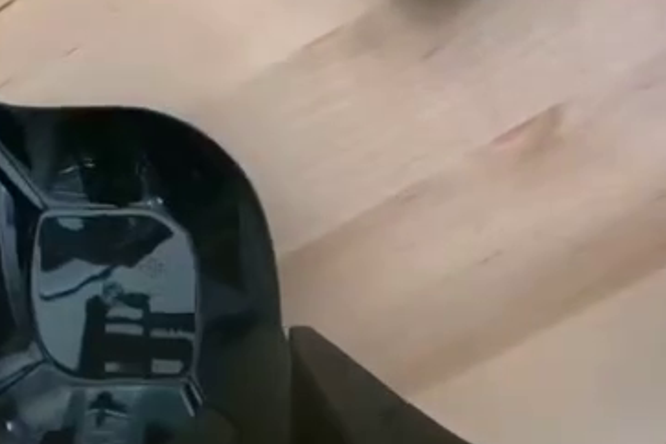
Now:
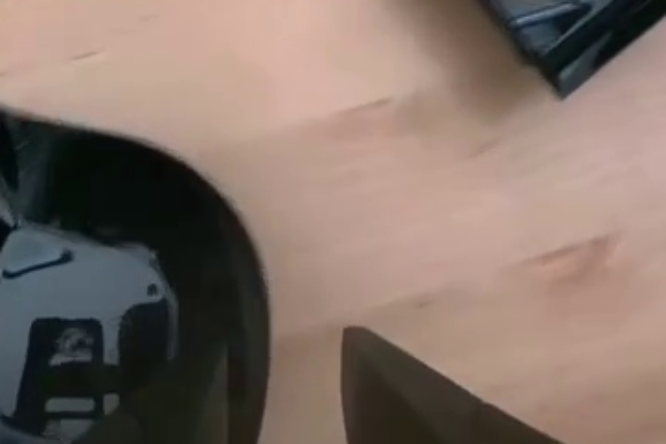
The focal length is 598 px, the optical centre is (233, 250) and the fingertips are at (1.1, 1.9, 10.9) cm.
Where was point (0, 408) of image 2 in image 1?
[65, 364]
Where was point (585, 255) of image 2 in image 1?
[539, 126]
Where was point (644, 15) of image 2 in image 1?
out of view
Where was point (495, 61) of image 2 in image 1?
out of view
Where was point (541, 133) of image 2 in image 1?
[481, 26]
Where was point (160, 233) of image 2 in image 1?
[168, 183]
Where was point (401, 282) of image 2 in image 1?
[385, 184]
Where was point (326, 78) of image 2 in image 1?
[282, 21]
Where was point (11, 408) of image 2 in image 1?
[75, 364]
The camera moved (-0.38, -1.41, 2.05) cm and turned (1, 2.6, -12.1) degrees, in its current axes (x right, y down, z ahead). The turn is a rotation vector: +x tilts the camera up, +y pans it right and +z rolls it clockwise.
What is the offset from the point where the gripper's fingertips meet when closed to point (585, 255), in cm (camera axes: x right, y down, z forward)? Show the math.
Match in image 1: (539, 126)
Lens distortion: small
With the camera's turn undone = (539, 126) rotated by (-1, -2.6, 12.1) degrees = (522, 202)
Disparity in x = 522 − 585 = -63 px
Pixels from centre = 522 − 233 = 289 px
Depth = (focal length × move right − pixels from centre × move ahead) / disparity = (598 × (-0.38) − 289 × 2.05) / (-63) = (-227.24 − 592.45) / (-63) = -819.69 / (-63) = 13.0 cm
Right of the camera = (x − centre x) × depth / focal length = (585 − 233) × 13.0 / 598 = 7.7 cm
Down from the camera = (y − centre y) × depth / focal length = (255 − 250) × 13.0 / 598 = 0.1 cm
From the fingertips = (right, down, depth) − fingertips = (7.7, 0.1, 13.0) − (1.1, 1.9, 10.9) = (6.6, -1.8, 2.1) cm
Is that point where the fingertips would close? no
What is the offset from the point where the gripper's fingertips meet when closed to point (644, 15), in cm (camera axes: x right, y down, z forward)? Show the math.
Match in image 1: out of view, so can't triangulate
Estimated depth ≈ 12.6 cm
Right of the camera = (x − centre x) × depth / focal length = (644 − 233) × 12.6 / 598 = 8.7 cm
Down from the camera = (y − centre y) × depth / focal length = (15 − 250) × 12.6 / 598 = -5.0 cm
From the fingertips = (right, down, depth) − fingertips = (8.7, -5.0, 12.6) − (1.1, 1.9, 10.9) = (7.6, -6.9, 1.7) cm
Is that point where the fingertips would close? no
